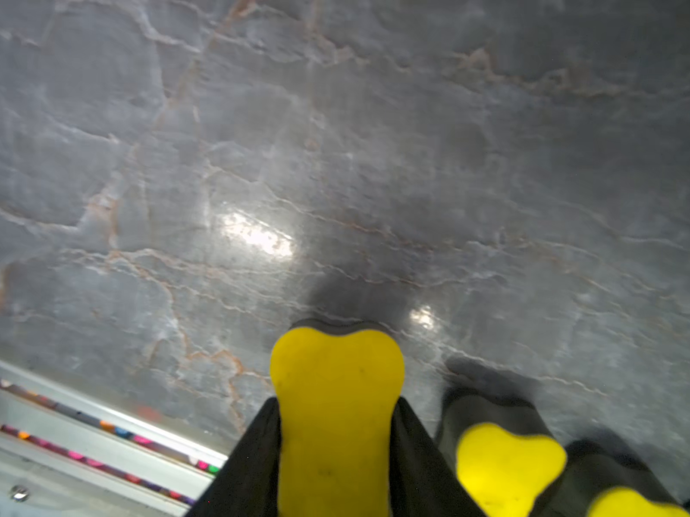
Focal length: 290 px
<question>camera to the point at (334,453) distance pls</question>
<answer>7.9 cm</answer>
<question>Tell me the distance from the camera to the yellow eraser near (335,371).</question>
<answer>8.2 cm</answer>
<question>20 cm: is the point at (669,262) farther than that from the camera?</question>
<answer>No</answer>
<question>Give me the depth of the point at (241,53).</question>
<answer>8.6 cm</answer>
